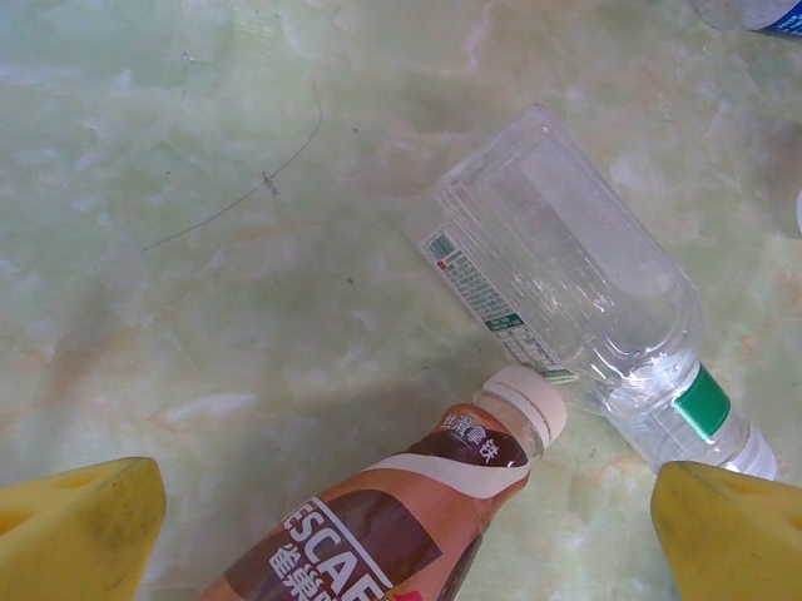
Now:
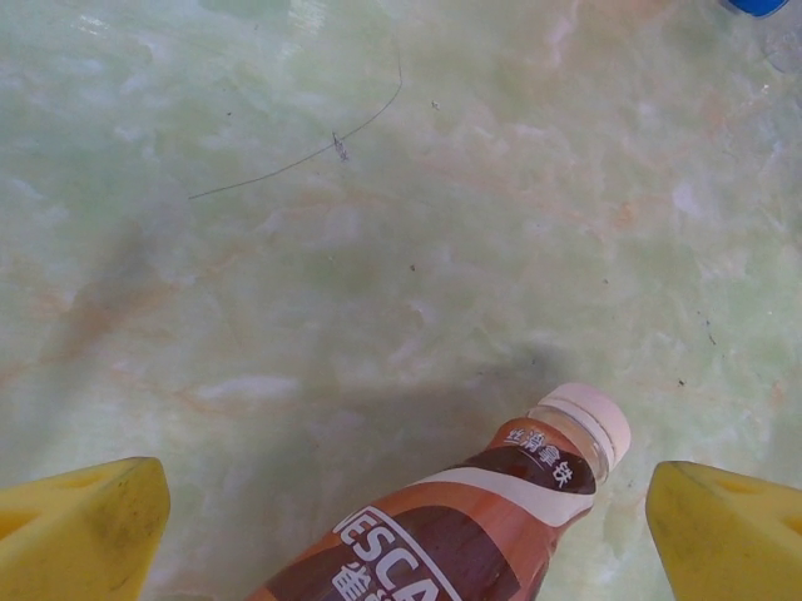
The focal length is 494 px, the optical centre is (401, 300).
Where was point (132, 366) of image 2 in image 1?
[108, 399]
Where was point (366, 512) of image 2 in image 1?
[308, 502]
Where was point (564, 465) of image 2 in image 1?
[490, 442]
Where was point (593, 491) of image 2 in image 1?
[523, 463]
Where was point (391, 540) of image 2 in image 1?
[321, 522]
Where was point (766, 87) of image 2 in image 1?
[704, 48]
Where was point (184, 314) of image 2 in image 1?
[148, 350]
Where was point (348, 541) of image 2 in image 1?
[288, 527]
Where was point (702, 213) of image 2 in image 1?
[644, 184]
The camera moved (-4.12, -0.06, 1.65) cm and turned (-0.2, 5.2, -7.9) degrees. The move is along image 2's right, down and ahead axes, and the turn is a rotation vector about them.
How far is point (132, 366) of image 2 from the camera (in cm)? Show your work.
In image 1: (108, 399)
Lens distortion: small
Corrected for the turn = (108, 399) rotated by (0.2, -5.2, 7.9) degrees = (32, 356)
Disparity in x = 32 - 132 = -100 px
Pixels from centre = 32 - 401 = -369 px
Depth = (focal length × move right - pixels from centre × move ahead) / disparity = (494 × (-4.12) - (-369) × 1.65) / (-100) = (-2035.28 - (-608.85)) / (-100) = -1426.43 / (-100) = 14.3 cm
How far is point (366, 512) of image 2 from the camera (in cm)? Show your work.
In image 1: (308, 502)
Lens distortion: small
Corrected for the turn = (308, 502) rotated by (0.2, -5.2, 7.9) degrees = (233, 487)
Disparity in x = 233 - 366 = -133 px
Pixels from centre = 233 - 401 = -168 px
Depth = (focal length × move right - pixels from centre × move ahead) / disparity = (494 × (-4.12) - (-168) × 1.65) / (-133) = (-2035.28 - (-277.2)) / (-133) = -1758.08 / (-133) = 13.2 cm
